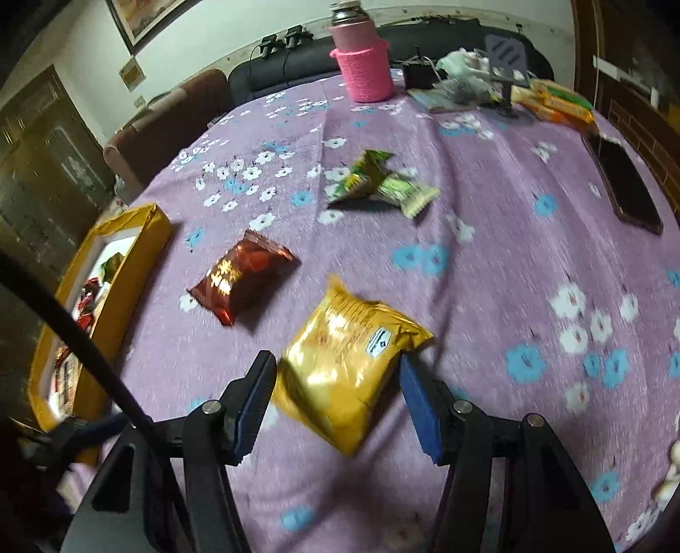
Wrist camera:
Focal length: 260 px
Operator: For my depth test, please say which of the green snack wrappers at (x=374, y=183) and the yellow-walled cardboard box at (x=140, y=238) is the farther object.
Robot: the yellow-walled cardboard box
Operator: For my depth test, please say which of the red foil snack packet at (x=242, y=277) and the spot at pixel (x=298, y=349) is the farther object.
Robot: the red foil snack packet at (x=242, y=277)
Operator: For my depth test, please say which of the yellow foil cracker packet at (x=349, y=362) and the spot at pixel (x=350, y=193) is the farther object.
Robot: the spot at pixel (x=350, y=193)
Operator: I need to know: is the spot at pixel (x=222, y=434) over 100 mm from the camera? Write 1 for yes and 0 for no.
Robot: 0
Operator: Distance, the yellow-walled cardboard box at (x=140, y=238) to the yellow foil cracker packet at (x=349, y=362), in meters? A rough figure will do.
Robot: 0.26 m
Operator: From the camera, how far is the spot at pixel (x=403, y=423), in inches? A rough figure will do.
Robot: 5 in
